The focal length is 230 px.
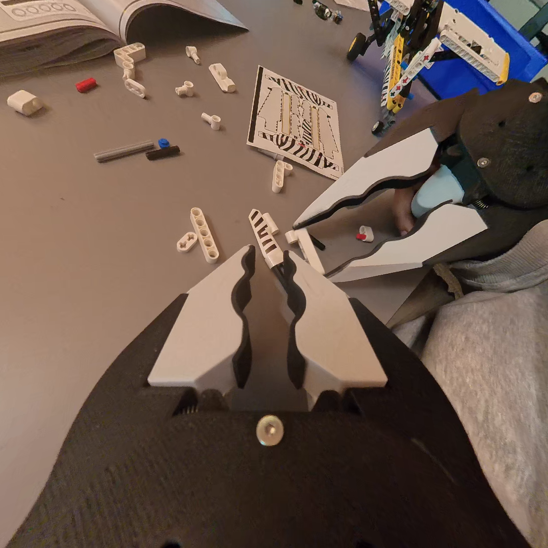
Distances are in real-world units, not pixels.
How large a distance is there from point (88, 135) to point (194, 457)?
0.203m

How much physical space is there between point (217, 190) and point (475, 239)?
0.174 metres

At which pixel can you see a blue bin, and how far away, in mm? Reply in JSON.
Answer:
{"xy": [527, 59], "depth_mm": 344}

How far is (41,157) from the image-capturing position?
139 millimetres

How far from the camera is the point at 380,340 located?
0.250 ft

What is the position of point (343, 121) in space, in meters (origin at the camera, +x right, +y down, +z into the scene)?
(0.087, -0.191, 0.287)

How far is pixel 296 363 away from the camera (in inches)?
3.03

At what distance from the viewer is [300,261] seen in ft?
0.391

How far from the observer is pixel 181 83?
0.683 feet

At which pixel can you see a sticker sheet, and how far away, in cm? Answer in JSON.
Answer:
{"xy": [296, 124], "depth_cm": 24.3}

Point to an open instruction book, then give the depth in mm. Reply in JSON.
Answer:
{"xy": [89, 26], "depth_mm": 168}

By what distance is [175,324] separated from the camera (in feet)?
0.267

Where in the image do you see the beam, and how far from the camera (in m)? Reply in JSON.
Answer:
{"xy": [306, 252], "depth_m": 0.171}

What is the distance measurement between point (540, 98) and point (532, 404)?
0.186 metres

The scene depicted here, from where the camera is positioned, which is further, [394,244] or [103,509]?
[394,244]

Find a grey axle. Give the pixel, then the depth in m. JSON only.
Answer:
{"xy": [124, 151], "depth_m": 0.157}

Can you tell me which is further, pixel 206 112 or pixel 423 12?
pixel 423 12

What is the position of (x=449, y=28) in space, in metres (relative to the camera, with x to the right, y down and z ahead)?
(0.217, -0.305, 0.285)

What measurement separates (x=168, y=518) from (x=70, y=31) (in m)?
0.276

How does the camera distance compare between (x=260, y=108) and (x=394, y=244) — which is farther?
(x=260, y=108)

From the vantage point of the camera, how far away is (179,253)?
0.484 ft

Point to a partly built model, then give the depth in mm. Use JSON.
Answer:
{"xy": [415, 44], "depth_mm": 270}

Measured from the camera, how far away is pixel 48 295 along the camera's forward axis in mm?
115
